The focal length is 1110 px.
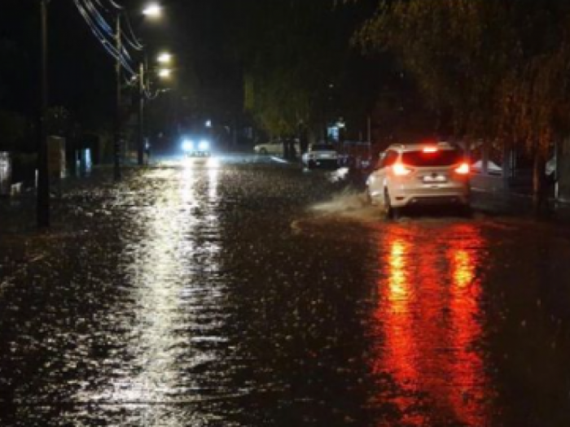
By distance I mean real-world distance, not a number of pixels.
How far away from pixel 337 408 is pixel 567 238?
12.4 m

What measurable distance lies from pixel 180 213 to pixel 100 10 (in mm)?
35981

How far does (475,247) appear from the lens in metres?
17.8

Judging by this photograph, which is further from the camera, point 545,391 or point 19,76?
point 19,76

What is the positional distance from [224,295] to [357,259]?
149 inches

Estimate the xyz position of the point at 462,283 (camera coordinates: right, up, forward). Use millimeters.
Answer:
(2189, -866, 13653)

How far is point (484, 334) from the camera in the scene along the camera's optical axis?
1019 cm

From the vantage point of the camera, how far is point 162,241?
63.1 ft

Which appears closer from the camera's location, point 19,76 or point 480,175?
point 480,175

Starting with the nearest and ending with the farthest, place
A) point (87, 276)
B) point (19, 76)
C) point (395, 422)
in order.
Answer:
1. point (395, 422)
2. point (87, 276)
3. point (19, 76)

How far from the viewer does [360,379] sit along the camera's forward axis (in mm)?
8441

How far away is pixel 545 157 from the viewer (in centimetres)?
3062

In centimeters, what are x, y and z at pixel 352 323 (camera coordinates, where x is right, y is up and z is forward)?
(67, -108, 1089)

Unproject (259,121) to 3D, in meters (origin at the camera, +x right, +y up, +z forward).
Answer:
(-1.67, 5.98, 71.96)

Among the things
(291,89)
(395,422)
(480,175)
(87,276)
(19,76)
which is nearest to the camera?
(395,422)

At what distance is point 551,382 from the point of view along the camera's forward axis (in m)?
8.22

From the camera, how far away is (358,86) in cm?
5094

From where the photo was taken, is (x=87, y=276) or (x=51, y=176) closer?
(x=87, y=276)

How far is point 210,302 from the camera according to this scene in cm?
1238

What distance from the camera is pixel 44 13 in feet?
69.4

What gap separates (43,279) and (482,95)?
12.6m

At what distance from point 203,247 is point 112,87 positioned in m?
42.6

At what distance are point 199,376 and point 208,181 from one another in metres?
33.9
